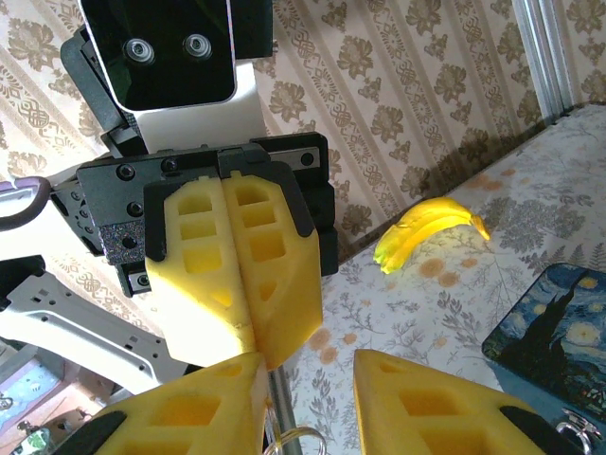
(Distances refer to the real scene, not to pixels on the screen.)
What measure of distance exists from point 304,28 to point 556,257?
0.510 meters

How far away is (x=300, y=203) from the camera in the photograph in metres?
0.122

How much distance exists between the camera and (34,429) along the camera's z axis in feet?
2.150

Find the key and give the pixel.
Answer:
(321, 440)

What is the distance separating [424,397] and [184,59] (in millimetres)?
121

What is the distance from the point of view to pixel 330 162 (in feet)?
2.321

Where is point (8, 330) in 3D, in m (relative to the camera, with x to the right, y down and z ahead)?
(-0.292, 0.101, 0.359)

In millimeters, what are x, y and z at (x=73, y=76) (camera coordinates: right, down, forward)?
(-131, -85, 207)

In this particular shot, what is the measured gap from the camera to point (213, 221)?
0.377ft

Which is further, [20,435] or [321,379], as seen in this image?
[20,435]

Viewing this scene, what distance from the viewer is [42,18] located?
0.534m

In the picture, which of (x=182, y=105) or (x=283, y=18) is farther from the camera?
(x=283, y=18)

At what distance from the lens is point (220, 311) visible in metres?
0.092

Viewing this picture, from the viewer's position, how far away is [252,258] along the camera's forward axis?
0.344 feet

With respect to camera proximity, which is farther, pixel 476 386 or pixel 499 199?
pixel 499 199

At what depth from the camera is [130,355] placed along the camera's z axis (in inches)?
15.07

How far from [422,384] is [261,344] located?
40 mm

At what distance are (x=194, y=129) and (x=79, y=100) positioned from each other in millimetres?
556
